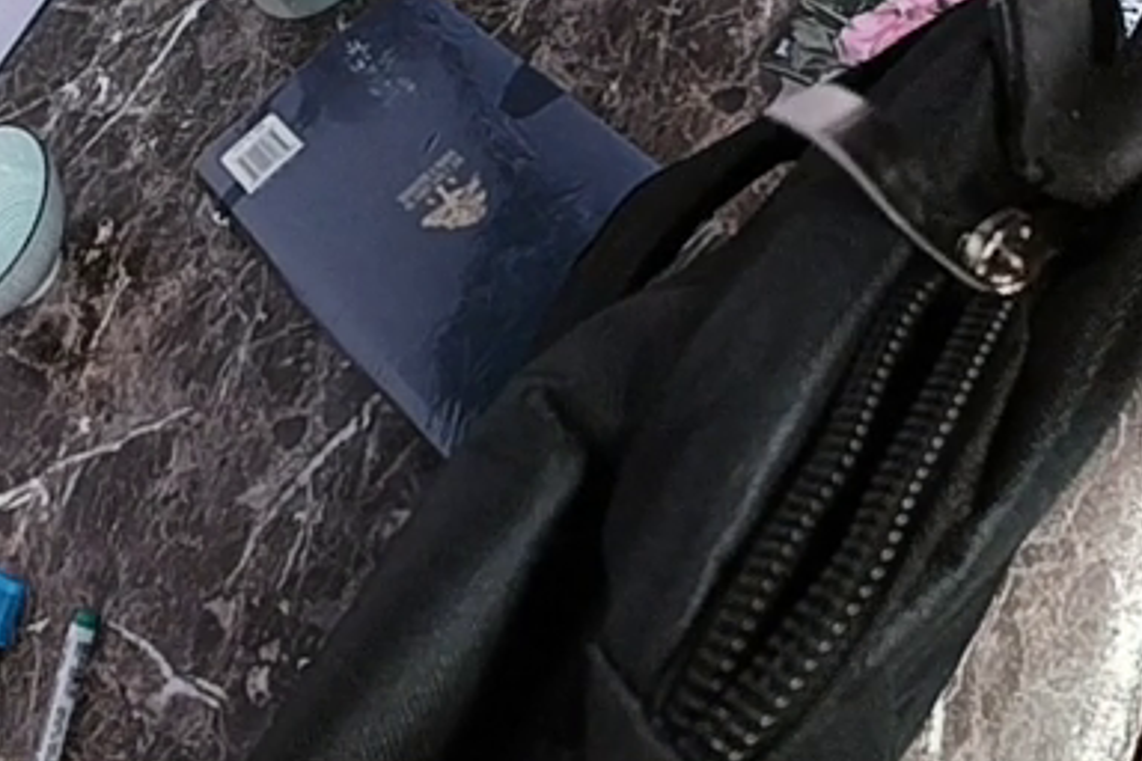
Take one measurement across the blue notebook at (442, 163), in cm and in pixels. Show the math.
True size ≈ 15.1 cm
Edge pixels: (312, 319), (524, 66)
Size in pixels = √((524 − 312)² + (319 − 66)²) = 330 px
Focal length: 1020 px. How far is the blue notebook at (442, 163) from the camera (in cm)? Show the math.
Distance = focal length × true size ÷ size in pixels = 1020 × 15.1 ÷ 330 = 46.7 cm
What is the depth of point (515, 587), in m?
0.096
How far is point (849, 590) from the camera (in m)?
0.068
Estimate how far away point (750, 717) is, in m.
0.065
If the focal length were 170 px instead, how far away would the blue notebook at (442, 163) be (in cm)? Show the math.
Distance = focal length × true size ÷ size in pixels = 170 × 15.1 ÷ 330 = 7.8 cm
